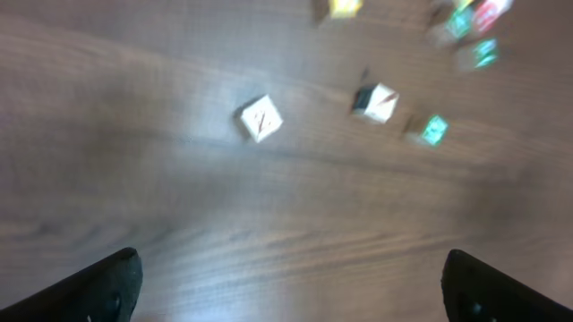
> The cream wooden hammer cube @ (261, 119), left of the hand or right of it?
left
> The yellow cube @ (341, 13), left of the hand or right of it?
right
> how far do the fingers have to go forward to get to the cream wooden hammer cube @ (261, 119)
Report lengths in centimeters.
roughly 19.1 cm
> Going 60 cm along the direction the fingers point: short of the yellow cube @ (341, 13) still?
no
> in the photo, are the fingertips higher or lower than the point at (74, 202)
lower
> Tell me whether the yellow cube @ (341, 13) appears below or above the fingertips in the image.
above
